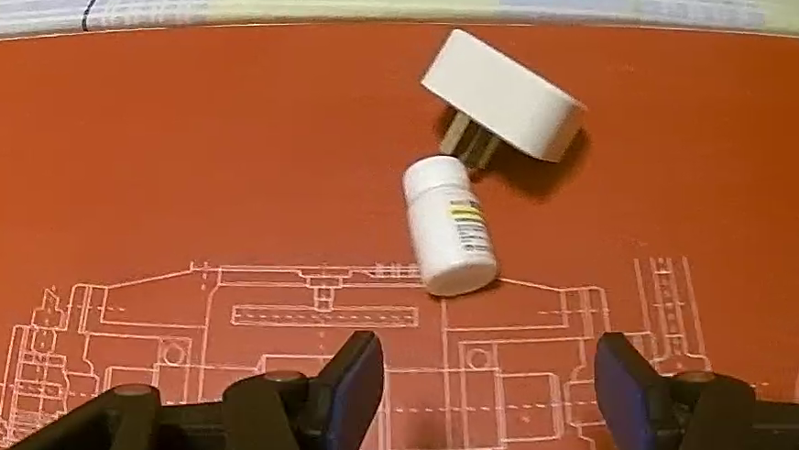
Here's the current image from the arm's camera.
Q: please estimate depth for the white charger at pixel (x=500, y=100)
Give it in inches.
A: 9.9 inches
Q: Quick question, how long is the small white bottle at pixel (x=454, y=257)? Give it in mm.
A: 52 millimeters
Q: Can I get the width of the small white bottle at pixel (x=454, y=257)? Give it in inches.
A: 1.1 inches
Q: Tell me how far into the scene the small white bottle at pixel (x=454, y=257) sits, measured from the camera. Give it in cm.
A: 23.4 centimeters
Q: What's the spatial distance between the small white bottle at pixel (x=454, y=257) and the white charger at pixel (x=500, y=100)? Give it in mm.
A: 61 millimeters
